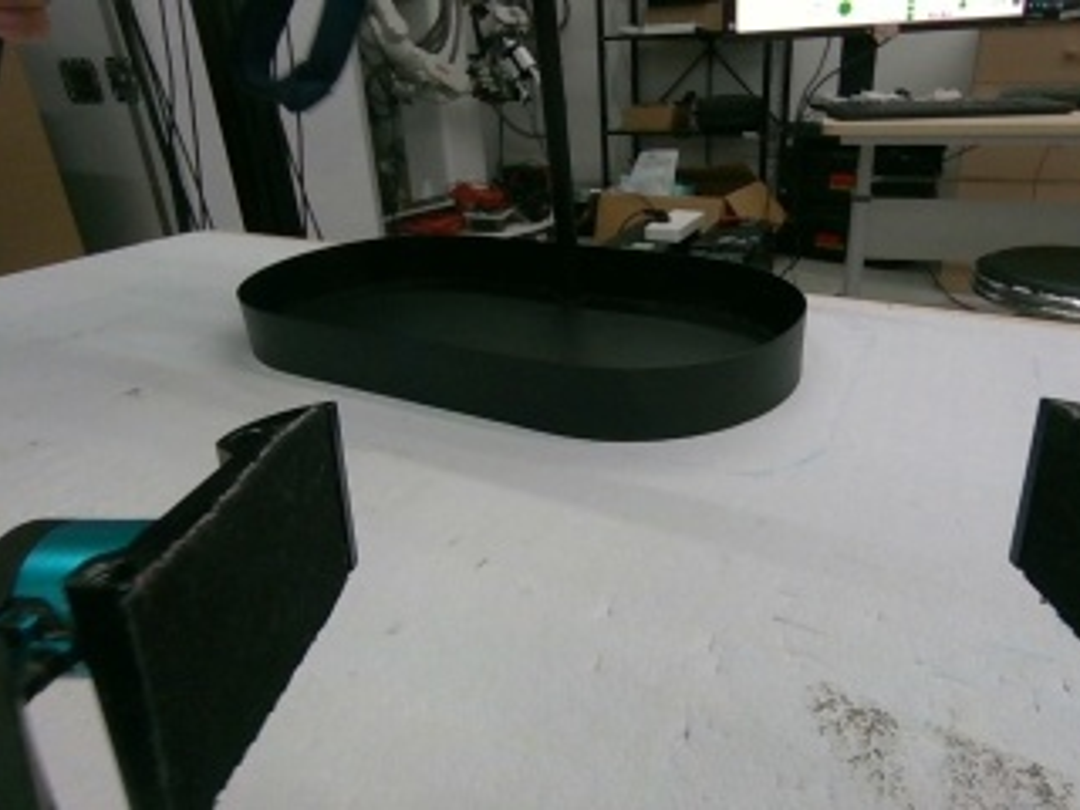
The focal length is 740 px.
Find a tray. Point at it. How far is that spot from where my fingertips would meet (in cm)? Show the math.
Where the fingertips would meet: at (660, 461), depth ≈ 11.2 cm
Tray: at (531, 339), depth ≈ 38.9 cm
Forward = object depth − fingertip depth = 38.9 − 11.2 = 27.7 cm
Right of the fingertips ≈ -4.6 cm
Down from the fingertips ≈ -4.4 cm
Straight-line distance = √(forward² + right² + down²) = √(27.7² + (-4.6)² + (-4.4)²) = 28.4 cm
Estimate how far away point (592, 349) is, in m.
0.372
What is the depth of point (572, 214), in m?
0.410
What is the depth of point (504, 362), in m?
0.286
